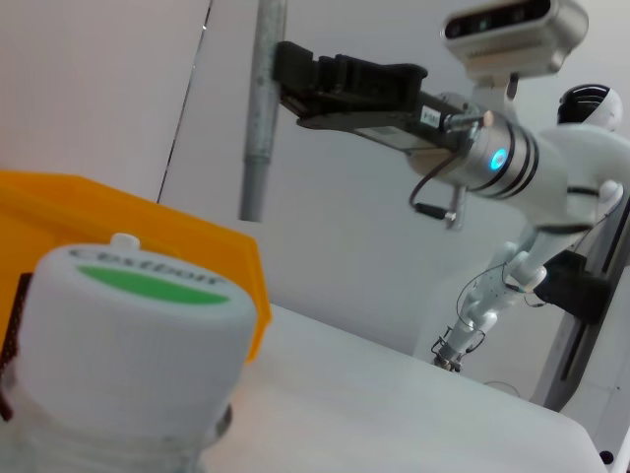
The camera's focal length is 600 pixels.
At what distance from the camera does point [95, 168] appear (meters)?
about 0.670 m

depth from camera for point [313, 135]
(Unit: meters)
about 0.792 m

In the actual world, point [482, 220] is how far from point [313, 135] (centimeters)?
about 171.0 cm

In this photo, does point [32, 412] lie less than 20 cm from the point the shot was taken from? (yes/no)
yes

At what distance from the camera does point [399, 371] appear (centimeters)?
about 67.6 cm

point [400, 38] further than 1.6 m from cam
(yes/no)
no

